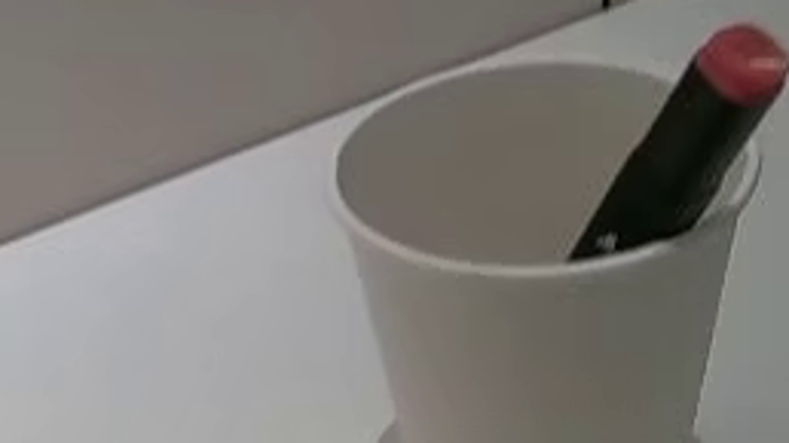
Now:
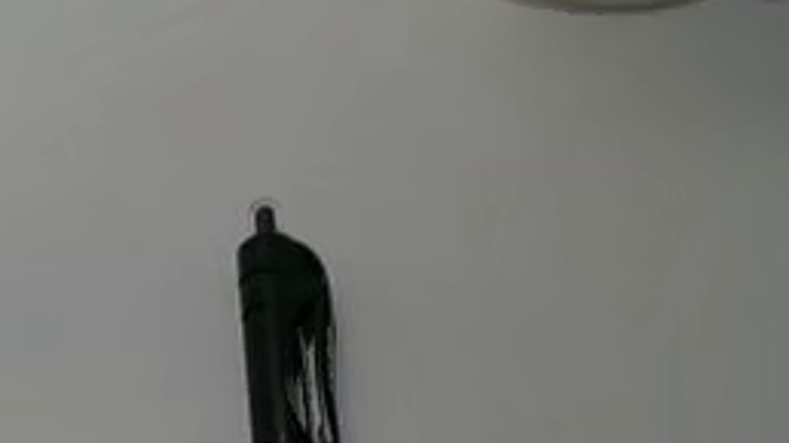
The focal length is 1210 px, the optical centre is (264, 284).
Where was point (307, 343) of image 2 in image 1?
out of view
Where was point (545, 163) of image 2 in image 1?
out of view
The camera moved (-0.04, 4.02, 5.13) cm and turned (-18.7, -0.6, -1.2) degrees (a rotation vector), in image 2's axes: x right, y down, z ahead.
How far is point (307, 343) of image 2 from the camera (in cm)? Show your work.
Match in image 1: out of view, so can't triangulate
Depth ~ 20.2 cm
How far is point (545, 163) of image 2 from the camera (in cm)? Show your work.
Match in image 1: out of view, so can't triangulate
Depth ~ 22.4 cm
